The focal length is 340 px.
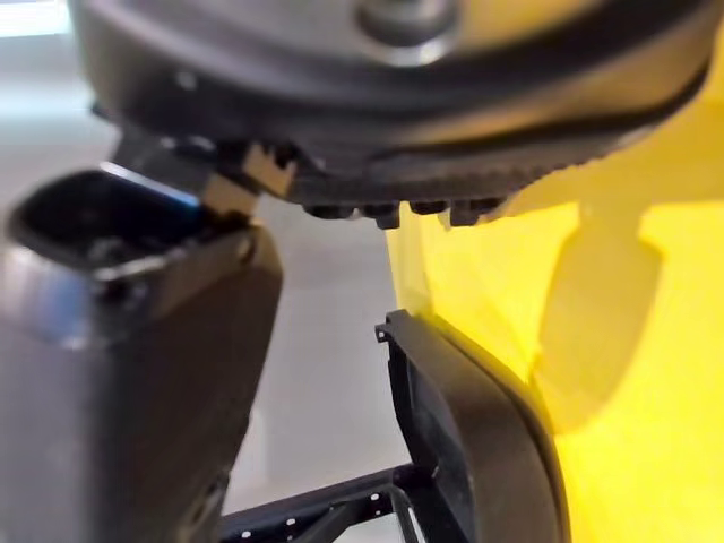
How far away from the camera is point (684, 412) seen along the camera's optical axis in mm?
113

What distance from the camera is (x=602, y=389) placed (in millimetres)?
145

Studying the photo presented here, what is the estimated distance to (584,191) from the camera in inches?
5.48

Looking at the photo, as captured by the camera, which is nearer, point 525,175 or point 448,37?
point 448,37

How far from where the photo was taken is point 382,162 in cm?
6.0

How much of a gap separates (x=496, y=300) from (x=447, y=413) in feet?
0.260

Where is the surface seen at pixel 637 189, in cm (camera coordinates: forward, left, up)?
(11.8, -9.1, 3.1)

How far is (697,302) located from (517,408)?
10.9 centimetres

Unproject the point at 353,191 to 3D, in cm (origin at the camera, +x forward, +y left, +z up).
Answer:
(7.6, 0.4, 1.9)

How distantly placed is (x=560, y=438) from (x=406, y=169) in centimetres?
17.4

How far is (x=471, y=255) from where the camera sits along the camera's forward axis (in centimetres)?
24.2

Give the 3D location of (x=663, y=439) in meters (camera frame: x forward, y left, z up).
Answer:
(0.122, -0.104, -0.057)

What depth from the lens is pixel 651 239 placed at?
0.380 feet

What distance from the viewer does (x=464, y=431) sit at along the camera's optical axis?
0.165 m

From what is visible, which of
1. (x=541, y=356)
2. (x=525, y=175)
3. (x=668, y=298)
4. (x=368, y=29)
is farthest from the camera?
(x=541, y=356)

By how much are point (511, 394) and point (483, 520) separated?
2.78 inches

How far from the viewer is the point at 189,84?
0.046 m

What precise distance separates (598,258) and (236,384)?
0.457ft

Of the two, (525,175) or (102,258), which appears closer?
(102,258)

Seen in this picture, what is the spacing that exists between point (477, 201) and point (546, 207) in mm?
90

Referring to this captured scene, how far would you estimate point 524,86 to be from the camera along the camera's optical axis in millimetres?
46

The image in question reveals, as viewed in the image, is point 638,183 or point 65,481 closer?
point 65,481

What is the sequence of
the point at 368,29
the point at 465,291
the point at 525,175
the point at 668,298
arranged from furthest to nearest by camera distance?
the point at 465,291 → the point at 668,298 → the point at 525,175 → the point at 368,29
